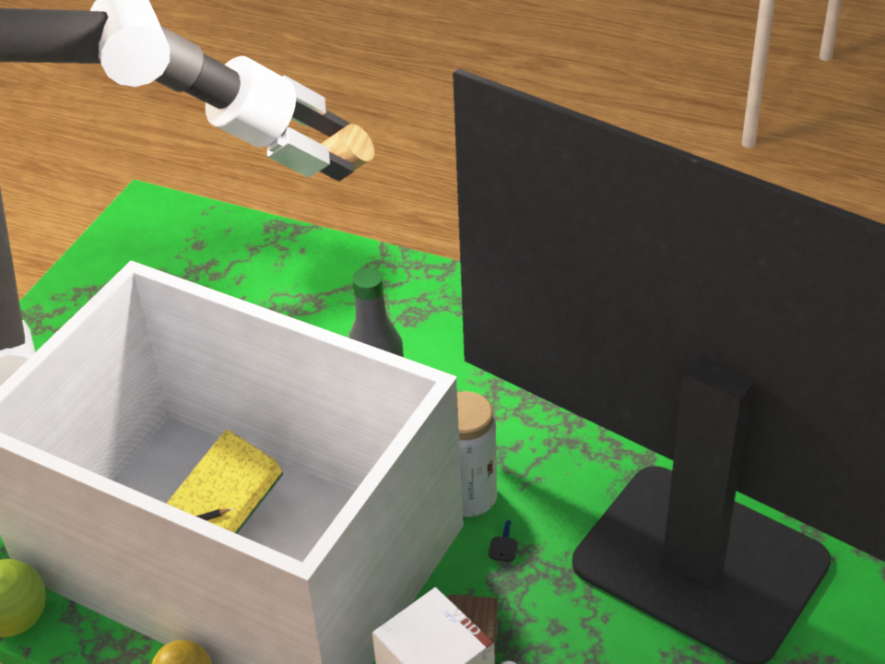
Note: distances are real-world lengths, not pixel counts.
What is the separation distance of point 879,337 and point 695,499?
0.928ft

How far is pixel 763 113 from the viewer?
9.906 ft

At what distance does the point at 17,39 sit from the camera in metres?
1.289

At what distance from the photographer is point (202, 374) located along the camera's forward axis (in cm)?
151.5

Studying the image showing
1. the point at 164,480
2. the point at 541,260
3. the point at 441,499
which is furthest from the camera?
the point at 164,480

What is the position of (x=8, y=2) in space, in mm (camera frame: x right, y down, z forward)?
(-1058, -804, 3477)

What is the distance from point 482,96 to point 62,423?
54.8cm

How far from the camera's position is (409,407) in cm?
137.2

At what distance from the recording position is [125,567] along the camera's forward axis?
132.1cm

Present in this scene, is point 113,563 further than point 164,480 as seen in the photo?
No

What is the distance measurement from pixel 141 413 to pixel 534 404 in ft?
1.423

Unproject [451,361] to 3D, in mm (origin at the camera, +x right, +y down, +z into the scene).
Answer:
(10, 35, 1656)

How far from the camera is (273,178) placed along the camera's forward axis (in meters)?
2.922

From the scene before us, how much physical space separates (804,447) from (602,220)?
0.868 ft

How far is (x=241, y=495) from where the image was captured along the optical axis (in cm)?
143.1

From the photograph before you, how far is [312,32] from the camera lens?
3.322 metres

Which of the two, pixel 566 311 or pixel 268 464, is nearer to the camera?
pixel 566 311
